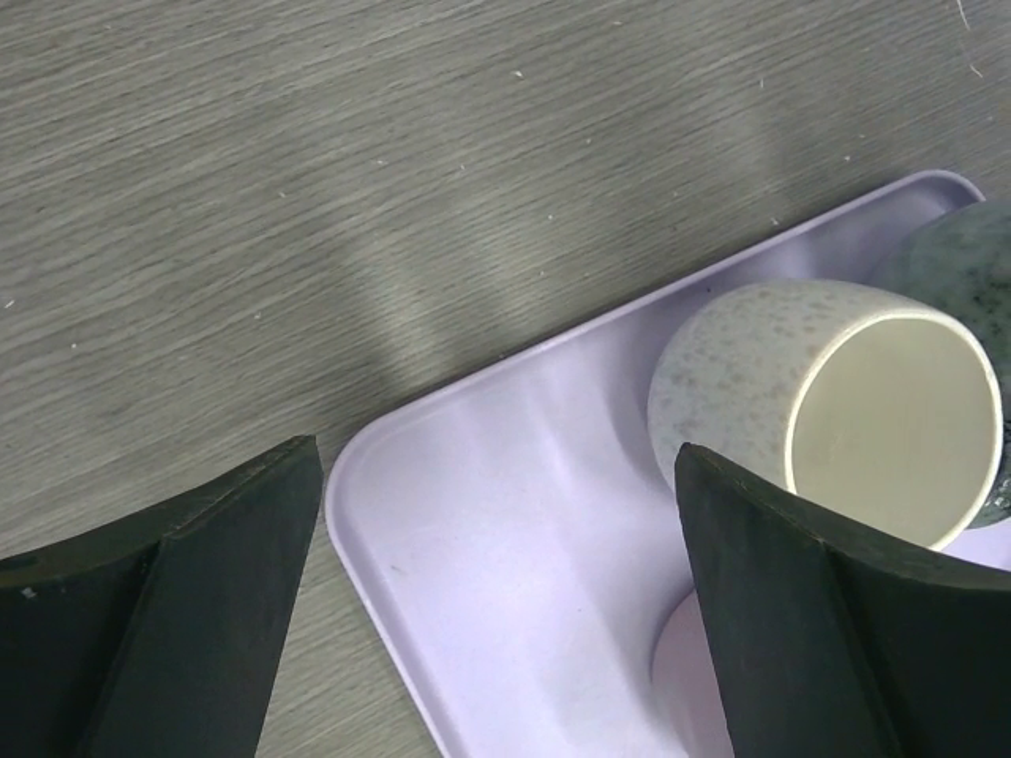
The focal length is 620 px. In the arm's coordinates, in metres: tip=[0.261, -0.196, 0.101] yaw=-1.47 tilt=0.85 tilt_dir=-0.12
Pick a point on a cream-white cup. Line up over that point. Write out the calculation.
Cream-white cup: pixel (850, 394)
Spot straight below the gripper: (443, 413)
Error right in the image ~ 0.139 m
Error up in the image ~ 0.010 m
Image right, in the arm's axes = (cos(yaw), sin(yaw)) = (cos(-1.47), sin(-1.47)) = (0.101, -0.995)
Image up, in the arm's axes = (-sin(yaw), cos(yaw)) = (0.995, 0.101)
Move = error right * image right + error up * image up = 0.139 * (0.101, -0.995) + 0.010 * (0.995, 0.101) = (0.024, -0.137) m
Target = tip + move = (0.261, -0.196) + (0.024, -0.137) = (0.285, -0.333) m
Length of the move = sqrt(0.024**2 + (-0.137)**2) = 0.139 m
Lined up already (within 0.02 m)? 0.139 >= 0.02, so no
